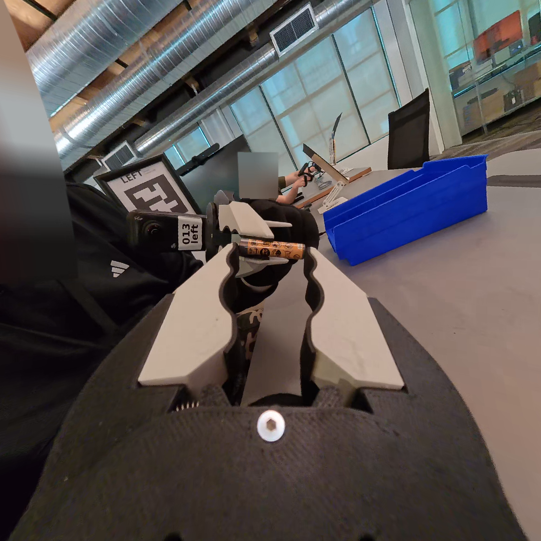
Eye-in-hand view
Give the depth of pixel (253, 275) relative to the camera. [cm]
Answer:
26.0 centimeters
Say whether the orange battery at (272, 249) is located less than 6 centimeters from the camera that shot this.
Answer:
no
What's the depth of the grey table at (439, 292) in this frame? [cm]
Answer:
31.0 centimeters
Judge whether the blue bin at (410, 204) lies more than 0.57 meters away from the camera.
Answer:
no
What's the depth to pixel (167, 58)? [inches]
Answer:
106.2 inches
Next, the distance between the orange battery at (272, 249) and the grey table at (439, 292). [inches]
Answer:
11.2 inches
